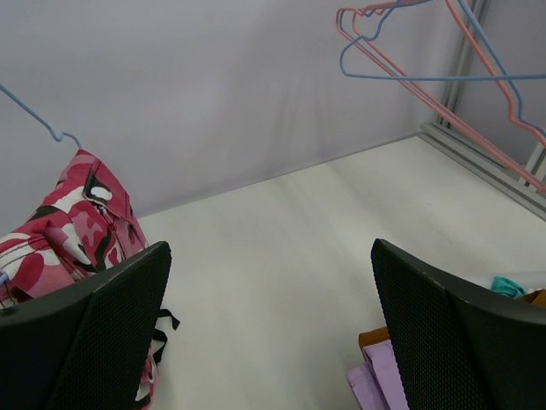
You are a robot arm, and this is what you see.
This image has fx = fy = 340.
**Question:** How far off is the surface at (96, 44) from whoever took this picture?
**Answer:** About 52.7 centimeters

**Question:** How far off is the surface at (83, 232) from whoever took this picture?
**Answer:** About 32.6 centimeters

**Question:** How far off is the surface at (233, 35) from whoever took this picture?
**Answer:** About 60.0 centimeters

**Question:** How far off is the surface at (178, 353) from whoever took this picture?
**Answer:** About 50.3 centimeters

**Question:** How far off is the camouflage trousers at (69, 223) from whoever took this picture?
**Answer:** About 30.5 centimeters

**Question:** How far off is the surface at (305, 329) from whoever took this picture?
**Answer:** About 51.5 centimeters

